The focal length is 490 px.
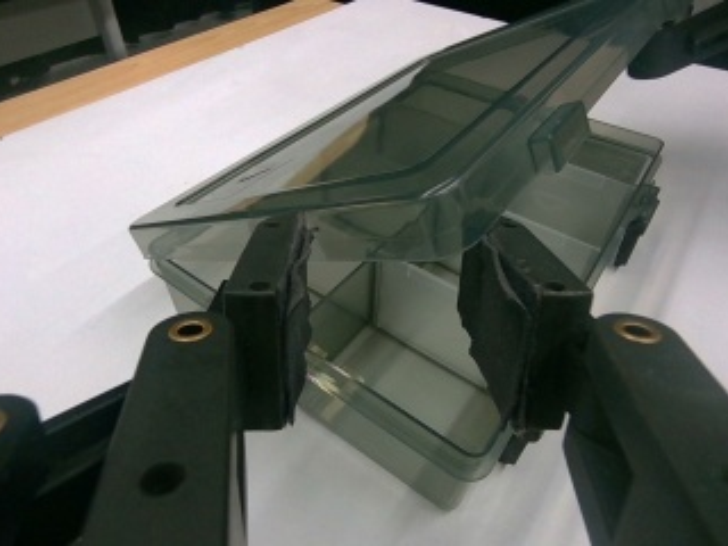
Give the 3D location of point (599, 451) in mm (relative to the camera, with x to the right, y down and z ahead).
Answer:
(35, 26, 73)

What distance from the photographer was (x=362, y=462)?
0.160 meters

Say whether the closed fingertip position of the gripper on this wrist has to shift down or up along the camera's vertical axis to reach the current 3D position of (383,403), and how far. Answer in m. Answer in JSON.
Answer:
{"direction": "down", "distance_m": 0.028}

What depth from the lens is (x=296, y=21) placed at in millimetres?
493

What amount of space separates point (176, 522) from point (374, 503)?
117mm

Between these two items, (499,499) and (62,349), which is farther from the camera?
(62,349)

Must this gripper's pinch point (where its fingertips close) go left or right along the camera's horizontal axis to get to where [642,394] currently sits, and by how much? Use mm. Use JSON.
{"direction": "right", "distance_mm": 27}

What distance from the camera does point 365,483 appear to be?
155 millimetres

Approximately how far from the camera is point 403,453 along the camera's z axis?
143 mm

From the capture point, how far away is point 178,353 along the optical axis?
0.069 m

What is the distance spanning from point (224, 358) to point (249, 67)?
14.35 inches

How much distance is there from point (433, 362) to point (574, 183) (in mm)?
102

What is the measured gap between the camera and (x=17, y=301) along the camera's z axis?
202mm

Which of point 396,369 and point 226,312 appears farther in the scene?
point 396,369

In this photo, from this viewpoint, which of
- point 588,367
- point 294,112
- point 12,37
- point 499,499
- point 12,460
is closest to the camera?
point 12,460

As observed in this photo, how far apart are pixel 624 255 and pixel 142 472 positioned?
227mm

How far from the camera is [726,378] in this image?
18.9 centimetres

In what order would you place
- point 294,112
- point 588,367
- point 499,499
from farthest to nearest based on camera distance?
point 294,112
point 499,499
point 588,367

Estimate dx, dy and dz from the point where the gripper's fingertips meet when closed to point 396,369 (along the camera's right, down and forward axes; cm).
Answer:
(0.5, 3.0, 7.3)

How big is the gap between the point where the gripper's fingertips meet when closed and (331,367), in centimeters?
3.6

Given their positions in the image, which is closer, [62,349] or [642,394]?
[642,394]

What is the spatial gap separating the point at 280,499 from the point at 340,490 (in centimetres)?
1.8

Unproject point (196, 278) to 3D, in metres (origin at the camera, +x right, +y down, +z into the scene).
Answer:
(-0.055, 0.002, 0.160)

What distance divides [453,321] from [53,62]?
5.828 feet

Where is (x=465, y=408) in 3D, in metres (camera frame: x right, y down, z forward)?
(0.036, 0.048, 0.175)

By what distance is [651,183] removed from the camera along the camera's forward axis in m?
0.218

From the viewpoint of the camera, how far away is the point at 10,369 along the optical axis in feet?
0.588
